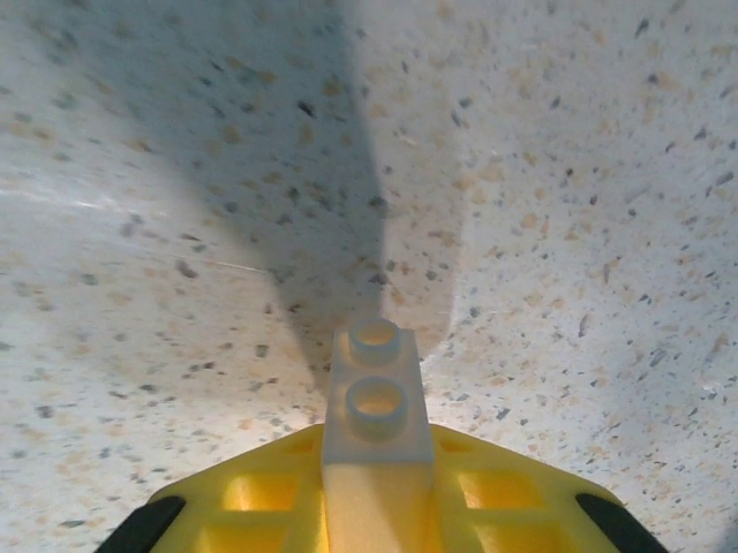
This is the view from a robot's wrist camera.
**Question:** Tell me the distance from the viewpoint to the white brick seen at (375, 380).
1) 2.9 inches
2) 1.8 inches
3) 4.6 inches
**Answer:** 1) 2.9 inches

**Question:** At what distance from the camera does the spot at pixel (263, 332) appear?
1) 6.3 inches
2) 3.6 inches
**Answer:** 2) 3.6 inches

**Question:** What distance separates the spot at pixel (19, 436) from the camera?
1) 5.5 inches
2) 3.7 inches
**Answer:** 2) 3.7 inches

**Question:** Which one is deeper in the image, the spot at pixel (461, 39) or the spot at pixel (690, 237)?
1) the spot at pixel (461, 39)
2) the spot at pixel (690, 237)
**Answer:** 2) the spot at pixel (690, 237)

